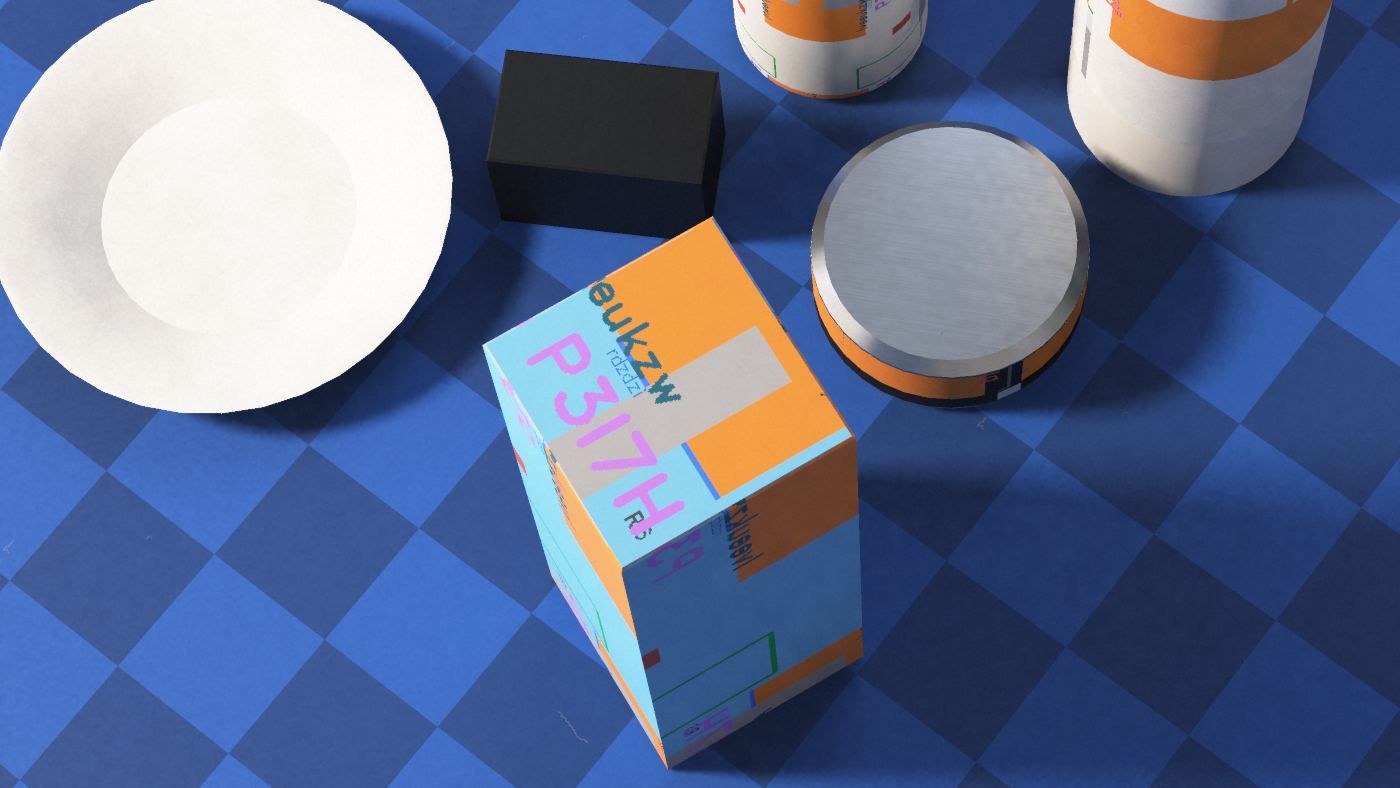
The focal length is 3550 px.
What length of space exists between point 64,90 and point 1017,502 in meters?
0.33

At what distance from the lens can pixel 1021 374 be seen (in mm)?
1080

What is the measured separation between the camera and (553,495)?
939 mm

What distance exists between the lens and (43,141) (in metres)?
1.13

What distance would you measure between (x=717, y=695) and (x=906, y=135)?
0.624 ft

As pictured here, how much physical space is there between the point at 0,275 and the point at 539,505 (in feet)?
0.72

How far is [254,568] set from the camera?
109.0cm

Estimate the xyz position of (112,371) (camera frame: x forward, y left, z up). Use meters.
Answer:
(1.097, 0.182, 0.007)

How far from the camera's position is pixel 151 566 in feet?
3.58

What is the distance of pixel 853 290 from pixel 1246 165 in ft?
0.44

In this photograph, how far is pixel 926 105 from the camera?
1.13 meters

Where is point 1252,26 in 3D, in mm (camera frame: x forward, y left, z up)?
(1008, -157, 104)

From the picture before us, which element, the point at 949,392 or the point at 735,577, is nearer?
the point at 735,577

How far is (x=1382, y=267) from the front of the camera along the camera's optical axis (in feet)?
3.63

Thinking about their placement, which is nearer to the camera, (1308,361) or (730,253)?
(730,253)

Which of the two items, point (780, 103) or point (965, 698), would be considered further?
point (780, 103)

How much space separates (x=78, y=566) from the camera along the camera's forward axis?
1.09m

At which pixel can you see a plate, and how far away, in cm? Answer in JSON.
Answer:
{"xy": [221, 201], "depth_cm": 113.0}

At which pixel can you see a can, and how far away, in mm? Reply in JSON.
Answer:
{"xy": [949, 264], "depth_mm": 1076}
